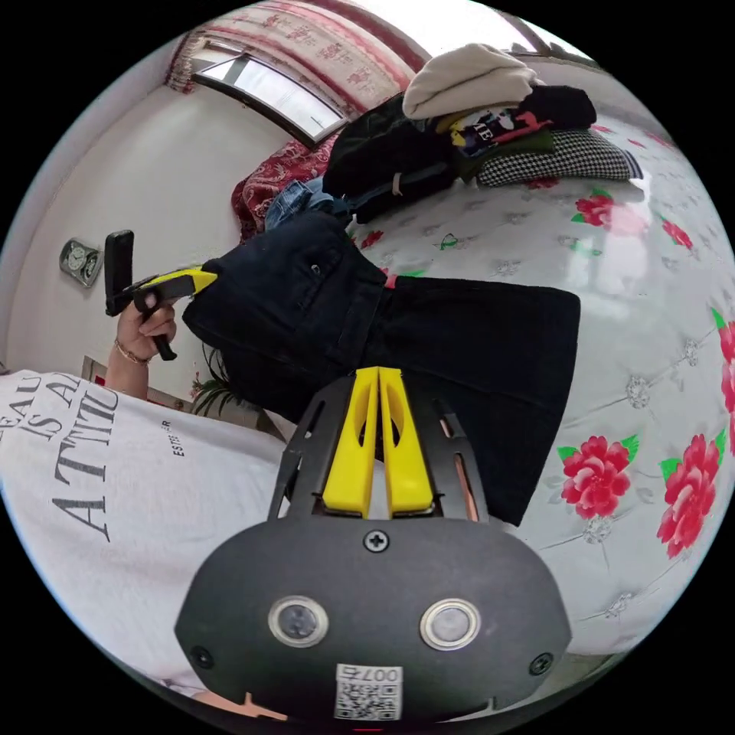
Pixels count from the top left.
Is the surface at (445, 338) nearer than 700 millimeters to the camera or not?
Yep

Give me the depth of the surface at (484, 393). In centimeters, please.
Around 23.2 centimeters.

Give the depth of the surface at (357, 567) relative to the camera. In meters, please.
I'd say 0.039 meters.

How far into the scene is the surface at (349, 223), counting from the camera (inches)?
It's about 32.6 inches away.

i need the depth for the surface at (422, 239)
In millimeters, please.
Its depth is about 447 millimeters.

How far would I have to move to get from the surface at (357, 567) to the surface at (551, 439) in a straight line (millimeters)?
Approximately 230 millimeters.

